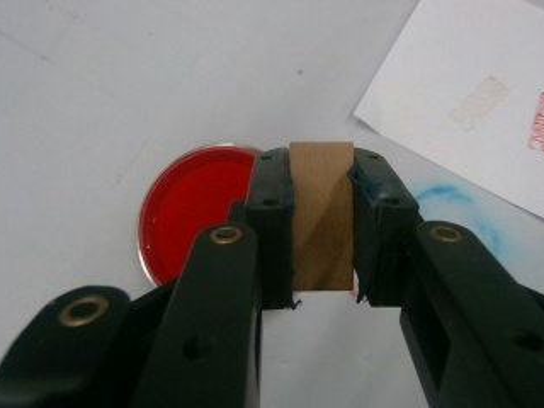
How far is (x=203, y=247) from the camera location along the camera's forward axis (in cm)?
7.4

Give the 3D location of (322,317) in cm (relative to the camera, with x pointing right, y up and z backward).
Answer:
(2.4, -5.3, -17.1)

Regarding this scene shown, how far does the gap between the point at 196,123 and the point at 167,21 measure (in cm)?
6.6

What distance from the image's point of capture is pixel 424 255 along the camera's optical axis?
7.1 cm

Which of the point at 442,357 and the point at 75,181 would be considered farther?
the point at 75,181

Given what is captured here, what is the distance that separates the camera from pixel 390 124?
0.185 metres

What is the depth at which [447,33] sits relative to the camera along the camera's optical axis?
0.190 meters

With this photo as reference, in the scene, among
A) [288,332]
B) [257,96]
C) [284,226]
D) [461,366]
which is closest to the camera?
[461,366]

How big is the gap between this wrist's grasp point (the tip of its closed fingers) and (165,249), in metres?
0.094

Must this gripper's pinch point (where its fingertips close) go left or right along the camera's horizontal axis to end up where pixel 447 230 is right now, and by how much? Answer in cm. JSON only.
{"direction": "right", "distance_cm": 2.6}

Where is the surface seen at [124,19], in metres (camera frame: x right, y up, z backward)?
(-0.084, 0.106, -0.217)

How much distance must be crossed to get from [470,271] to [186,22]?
20.5 centimetres

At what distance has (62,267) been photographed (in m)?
0.192

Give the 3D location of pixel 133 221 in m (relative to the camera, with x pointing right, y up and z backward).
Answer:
(-0.070, -0.009, -0.192)

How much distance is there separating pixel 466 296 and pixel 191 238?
0.135m

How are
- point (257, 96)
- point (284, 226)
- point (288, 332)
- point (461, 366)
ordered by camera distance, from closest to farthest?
point (461, 366)
point (284, 226)
point (288, 332)
point (257, 96)

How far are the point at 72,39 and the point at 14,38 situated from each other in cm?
3.5

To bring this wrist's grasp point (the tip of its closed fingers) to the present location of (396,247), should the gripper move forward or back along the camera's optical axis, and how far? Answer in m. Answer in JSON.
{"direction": "back", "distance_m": 0.026}

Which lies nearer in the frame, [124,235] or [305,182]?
[305,182]

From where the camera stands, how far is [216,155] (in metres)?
0.179

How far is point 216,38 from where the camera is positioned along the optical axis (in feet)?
0.680

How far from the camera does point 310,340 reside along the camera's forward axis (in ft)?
0.557

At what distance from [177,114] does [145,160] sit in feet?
0.098

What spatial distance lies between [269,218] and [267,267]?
0.46 inches

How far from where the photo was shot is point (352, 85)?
0.192 m

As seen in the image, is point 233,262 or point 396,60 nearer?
point 233,262

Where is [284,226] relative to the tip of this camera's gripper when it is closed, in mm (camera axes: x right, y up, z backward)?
(-9, -10, 27)
